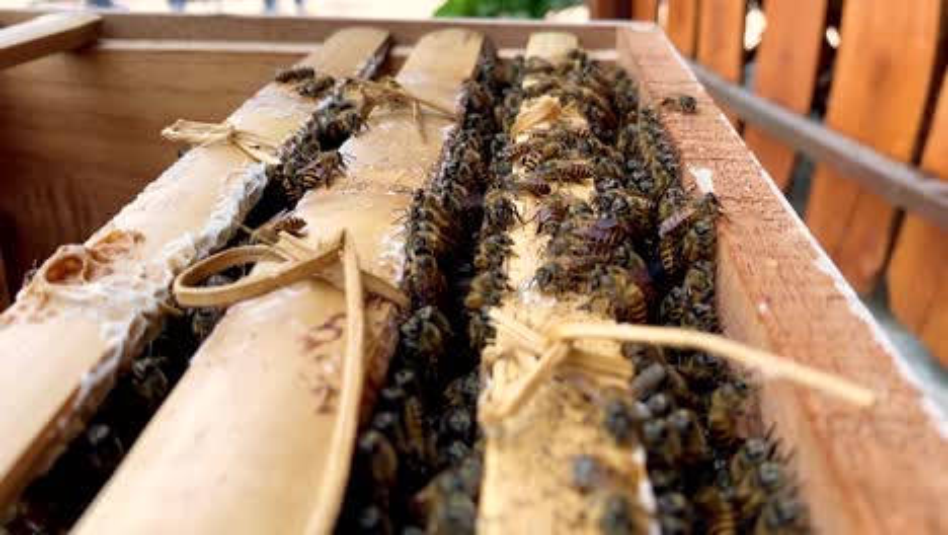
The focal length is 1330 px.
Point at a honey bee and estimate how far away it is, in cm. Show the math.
Position in the image: (726, 414)
Opposite edges: (720, 446), (732, 384)
Size in the image = sqrt((732 - 720)^2 + (446 - 384)^2) = 63 px
Real size ≈ 1.1 cm
Distance = focal length * real size / size in the image = 1330 * 1.1 / 63 = 23.2 cm
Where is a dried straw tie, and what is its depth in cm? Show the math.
Position in the image: (639, 333)
Opposite edges: (501, 349), (874, 394)
Size in the image = sqrt((874 - 501)^2 + (394 - 349)^2) = 376 px
Real size ≈ 6.1 cm
Distance = focal length * real size / size in the image = 1330 * 6.1 / 376 = 21.6 cm
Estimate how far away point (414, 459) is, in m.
0.227
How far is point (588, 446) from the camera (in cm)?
21.0
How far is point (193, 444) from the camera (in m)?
0.217
